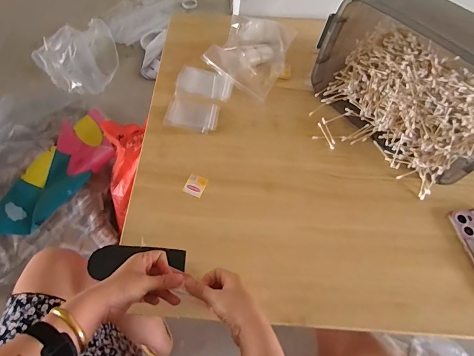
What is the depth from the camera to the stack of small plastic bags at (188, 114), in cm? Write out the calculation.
Edge pixels: (167, 109), (218, 119)
Actual size across the view ≈ 12.0 cm
Size in pixels = √((218 − 167)² + (119 − 109)²) = 52 px
Focal length ≈ 340 px
Distance from the camera = focal length × actual size / size in pixels = 340 × 12.0 / 52 = 78.5 cm
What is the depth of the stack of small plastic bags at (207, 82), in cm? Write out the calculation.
Edge pixels: (177, 78), (232, 90)
Actual size across the view ≈ 13.6 cm
Size in pixels = √((232 − 177)² + (90 − 78)²) = 56 px
Distance from the camera = focal length × actual size / size in pixels = 340 × 13.6 / 56 = 82.6 cm
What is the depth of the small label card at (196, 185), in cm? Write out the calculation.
Edge pixels: (199, 176), (190, 195)
Actual size across the view ≈ 4.3 cm
Size in pixels = √((199 − 190)² + (195 − 176)²) = 21 px
Distance from the camera = focal length × actual size / size in pixels = 340 × 4.3 / 21 = 69.6 cm
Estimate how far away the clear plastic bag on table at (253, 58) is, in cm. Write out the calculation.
Edge pixels: (275, 21), (233, 84)
Actual size across the view ≈ 19.5 cm
Size in pixels = √((275 − 233)² + (84 − 21)²) = 76 px
Distance from the camera = focal length × actual size / size in pixels = 340 × 19.5 / 76 = 87.2 cm
